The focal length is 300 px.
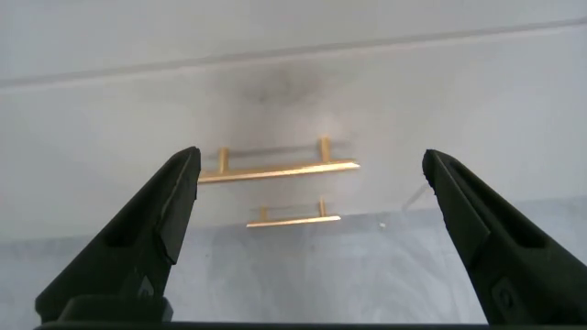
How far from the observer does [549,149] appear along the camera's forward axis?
36.2cm

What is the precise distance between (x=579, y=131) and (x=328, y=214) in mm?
349

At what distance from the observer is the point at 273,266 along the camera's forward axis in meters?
0.682

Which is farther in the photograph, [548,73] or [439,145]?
[439,145]

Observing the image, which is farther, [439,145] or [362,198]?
[362,198]

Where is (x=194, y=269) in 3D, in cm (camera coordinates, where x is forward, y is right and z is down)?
(70.0, -22.6, 24.6)

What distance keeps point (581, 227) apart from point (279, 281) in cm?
67.1

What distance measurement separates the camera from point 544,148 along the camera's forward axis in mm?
357

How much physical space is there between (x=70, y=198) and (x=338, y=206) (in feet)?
1.216

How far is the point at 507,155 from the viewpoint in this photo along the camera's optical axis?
366mm

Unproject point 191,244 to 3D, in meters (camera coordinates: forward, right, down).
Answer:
(0.726, -0.243, 0.194)

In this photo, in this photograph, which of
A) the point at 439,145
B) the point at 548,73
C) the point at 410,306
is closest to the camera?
the point at 548,73

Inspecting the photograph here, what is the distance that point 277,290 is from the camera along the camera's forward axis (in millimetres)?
662

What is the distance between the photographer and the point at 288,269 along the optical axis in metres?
0.675

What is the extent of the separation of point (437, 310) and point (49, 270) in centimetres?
92.8

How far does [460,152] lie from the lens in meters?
0.336

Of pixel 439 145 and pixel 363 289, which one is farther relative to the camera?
pixel 363 289

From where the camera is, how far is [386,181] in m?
0.405

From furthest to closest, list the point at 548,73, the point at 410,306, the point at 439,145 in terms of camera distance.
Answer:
the point at 410,306
the point at 439,145
the point at 548,73

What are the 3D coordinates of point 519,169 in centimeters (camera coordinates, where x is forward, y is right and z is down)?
(42.1, 32.6, 0.6)

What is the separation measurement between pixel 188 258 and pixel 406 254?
1.660ft

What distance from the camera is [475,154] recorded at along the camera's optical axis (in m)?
0.349

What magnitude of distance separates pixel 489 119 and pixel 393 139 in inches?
3.38
